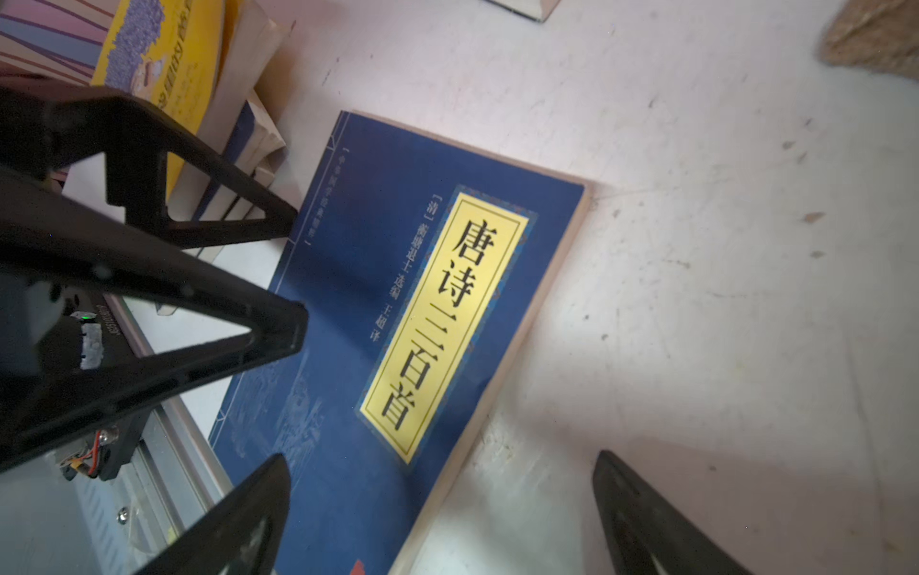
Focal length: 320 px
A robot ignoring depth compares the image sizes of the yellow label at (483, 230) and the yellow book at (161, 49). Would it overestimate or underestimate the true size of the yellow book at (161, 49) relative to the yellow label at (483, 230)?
underestimate
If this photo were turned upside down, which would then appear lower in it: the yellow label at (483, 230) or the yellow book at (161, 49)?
the yellow book
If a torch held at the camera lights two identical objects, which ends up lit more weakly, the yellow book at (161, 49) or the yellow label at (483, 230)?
the yellow book
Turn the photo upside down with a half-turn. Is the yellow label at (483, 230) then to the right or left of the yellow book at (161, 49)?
left
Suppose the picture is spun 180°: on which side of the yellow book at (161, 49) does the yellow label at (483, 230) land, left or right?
left
